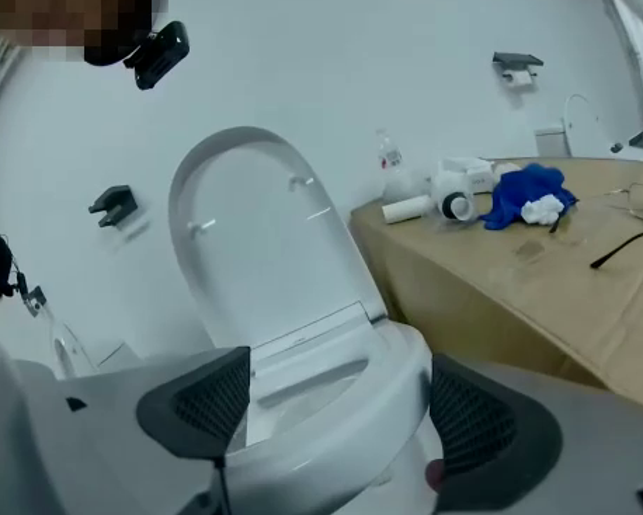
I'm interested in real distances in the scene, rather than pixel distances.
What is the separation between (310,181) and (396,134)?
41.5 centimetres

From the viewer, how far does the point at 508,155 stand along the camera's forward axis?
2.102 feet

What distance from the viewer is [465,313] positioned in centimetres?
18.1

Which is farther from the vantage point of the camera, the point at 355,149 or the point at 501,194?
the point at 355,149

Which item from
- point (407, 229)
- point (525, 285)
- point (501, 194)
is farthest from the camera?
point (407, 229)

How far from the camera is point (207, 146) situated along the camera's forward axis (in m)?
0.419

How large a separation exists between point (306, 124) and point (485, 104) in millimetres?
713

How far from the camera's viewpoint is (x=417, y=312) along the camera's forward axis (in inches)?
12.86

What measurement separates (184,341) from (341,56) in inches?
50.44

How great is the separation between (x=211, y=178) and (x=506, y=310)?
55.3 centimetres

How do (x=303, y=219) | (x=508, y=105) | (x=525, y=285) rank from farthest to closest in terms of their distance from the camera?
(x=508, y=105), (x=303, y=219), (x=525, y=285)

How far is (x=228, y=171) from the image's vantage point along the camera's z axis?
447 millimetres

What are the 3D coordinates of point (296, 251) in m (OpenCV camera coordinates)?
(-0.056, -0.013, 0.477)

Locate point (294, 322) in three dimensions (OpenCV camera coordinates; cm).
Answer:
(-6.7, 15.5, 49.7)

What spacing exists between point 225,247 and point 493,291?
1.605ft

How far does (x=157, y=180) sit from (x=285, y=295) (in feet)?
2.106

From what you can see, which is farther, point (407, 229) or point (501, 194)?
point (407, 229)

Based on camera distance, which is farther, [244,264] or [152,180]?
[152,180]

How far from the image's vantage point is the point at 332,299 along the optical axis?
49.3cm

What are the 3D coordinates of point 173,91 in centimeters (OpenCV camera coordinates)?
(-53.1, -57.0, 55.1)

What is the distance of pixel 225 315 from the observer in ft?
1.584

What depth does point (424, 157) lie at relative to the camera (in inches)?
25.68

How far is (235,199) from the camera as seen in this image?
457 millimetres
